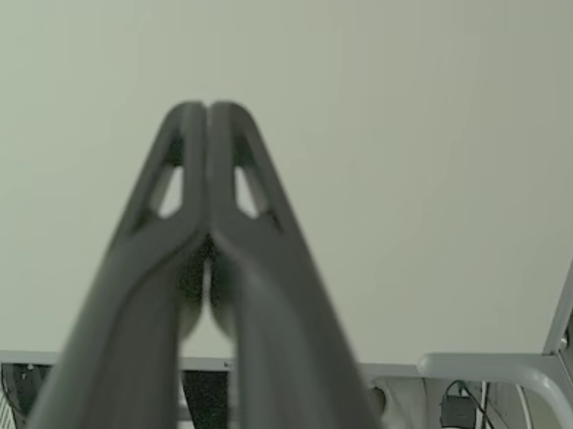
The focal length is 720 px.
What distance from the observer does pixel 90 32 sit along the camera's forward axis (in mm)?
713

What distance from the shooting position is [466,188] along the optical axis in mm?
870

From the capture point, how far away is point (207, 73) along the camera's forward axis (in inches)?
29.63

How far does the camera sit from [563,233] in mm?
921

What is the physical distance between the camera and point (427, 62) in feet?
2.50

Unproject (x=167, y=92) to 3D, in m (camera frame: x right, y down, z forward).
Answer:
(-0.129, -0.131, 0.761)

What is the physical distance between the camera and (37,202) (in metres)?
0.84

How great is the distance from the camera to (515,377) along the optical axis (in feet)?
3.46

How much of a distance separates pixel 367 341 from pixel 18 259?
0.47 m

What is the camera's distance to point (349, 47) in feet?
2.44

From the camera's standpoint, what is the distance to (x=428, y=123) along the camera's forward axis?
2.654 ft

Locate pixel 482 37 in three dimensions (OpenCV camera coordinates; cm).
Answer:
(20.3, -18.4, 74.7)

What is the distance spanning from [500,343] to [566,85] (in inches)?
15.55

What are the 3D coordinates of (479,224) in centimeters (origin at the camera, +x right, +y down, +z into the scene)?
(23.0, 0.9, 90.5)
